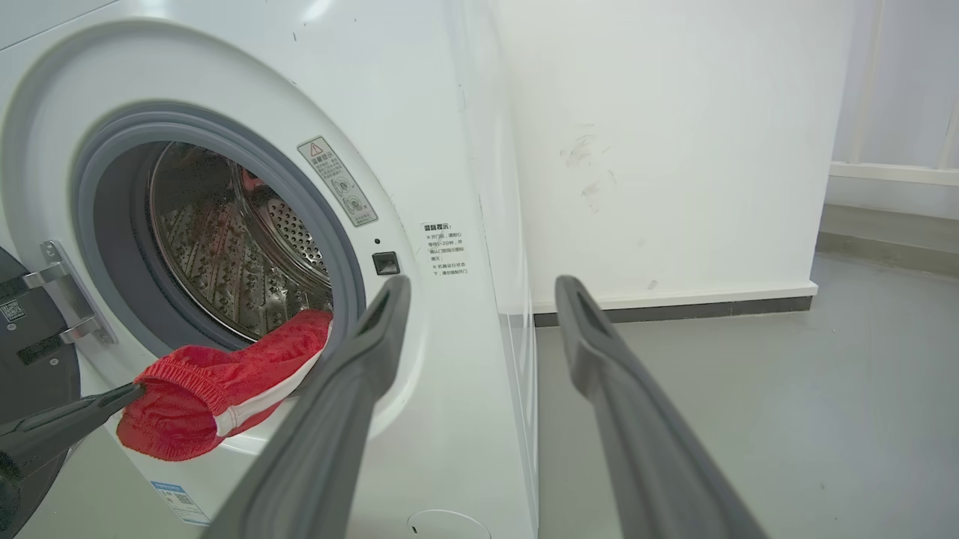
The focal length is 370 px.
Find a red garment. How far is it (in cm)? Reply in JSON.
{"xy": [217, 388], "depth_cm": 29.5}
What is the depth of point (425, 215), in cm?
29.8
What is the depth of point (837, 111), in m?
0.72
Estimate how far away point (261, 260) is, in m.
0.78
